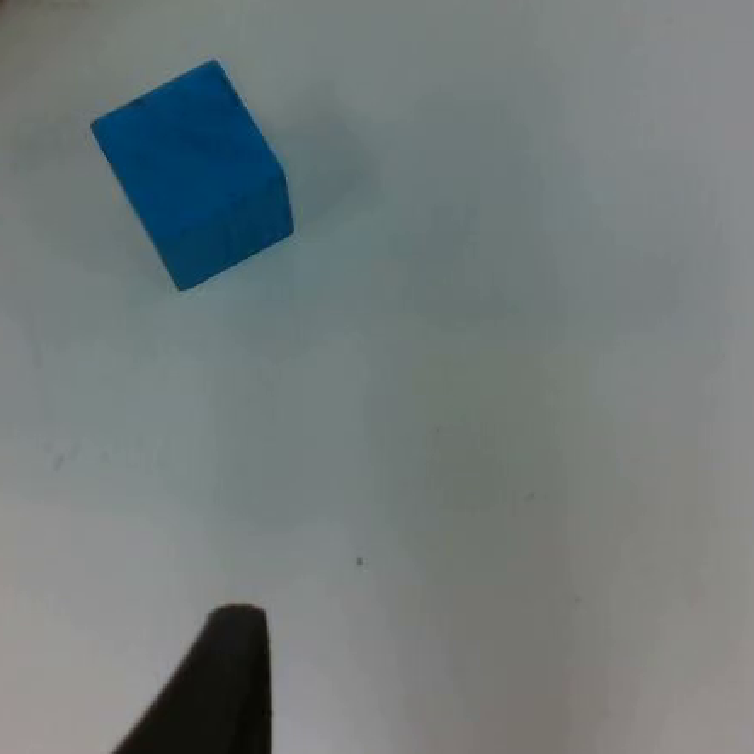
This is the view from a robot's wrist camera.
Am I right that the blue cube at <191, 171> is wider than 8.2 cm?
no
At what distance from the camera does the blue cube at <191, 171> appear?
34.8 cm
